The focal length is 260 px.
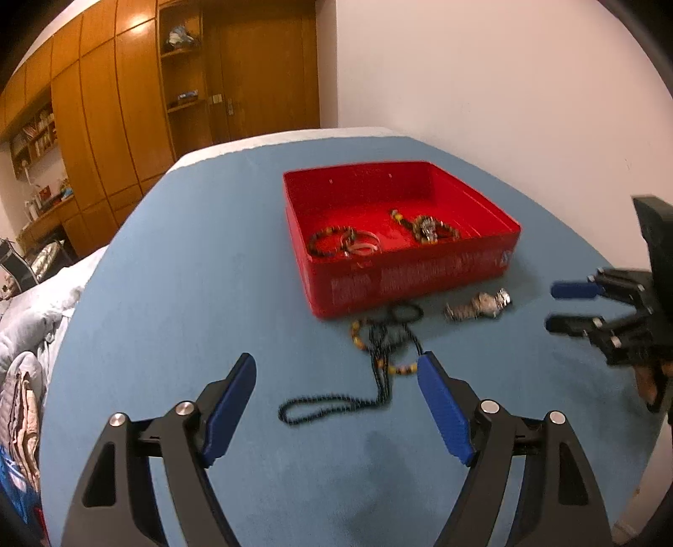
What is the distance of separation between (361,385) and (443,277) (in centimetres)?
13.0

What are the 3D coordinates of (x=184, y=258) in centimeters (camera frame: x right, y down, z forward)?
(-20.6, -3.6, 30.8)

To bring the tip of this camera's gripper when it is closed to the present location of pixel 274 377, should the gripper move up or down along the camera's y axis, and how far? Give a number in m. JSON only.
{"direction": "down", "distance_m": 0.037}

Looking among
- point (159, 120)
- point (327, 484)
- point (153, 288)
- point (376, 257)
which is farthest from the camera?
point (159, 120)

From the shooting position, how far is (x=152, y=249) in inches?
13.11

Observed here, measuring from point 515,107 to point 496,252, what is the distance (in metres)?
0.603

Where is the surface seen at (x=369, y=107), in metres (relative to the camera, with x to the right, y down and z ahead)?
(0.208, -1.049, 1.255)

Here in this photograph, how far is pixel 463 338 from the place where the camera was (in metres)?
0.208

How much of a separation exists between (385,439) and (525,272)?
0.276 metres

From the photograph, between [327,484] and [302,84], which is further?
[302,84]

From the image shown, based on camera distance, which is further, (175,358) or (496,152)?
(496,152)

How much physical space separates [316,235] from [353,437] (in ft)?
0.792

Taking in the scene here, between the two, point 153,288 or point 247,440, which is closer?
point 247,440

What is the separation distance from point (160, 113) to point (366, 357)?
2114 millimetres

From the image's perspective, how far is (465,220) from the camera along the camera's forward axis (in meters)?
0.338

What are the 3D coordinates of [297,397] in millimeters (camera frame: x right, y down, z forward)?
(-27, 83, 176)

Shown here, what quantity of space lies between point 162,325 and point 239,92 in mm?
2505

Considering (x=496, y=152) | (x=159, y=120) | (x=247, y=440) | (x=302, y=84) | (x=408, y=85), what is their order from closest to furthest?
(x=247, y=440)
(x=496, y=152)
(x=408, y=85)
(x=159, y=120)
(x=302, y=84)

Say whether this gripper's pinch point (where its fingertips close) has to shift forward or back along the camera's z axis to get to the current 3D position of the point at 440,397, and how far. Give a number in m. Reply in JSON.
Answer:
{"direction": "back", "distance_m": 0.048}

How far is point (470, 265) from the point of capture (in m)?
0.235

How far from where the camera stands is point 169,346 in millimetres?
207

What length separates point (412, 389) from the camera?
0.581ft

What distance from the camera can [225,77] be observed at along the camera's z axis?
161.8 cm

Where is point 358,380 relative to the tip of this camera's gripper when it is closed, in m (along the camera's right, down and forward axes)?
(0.018, 0.038, 0.055)

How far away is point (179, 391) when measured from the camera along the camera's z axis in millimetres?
173

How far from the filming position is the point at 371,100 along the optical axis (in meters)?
1.200

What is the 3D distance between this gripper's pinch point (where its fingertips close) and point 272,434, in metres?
0.085
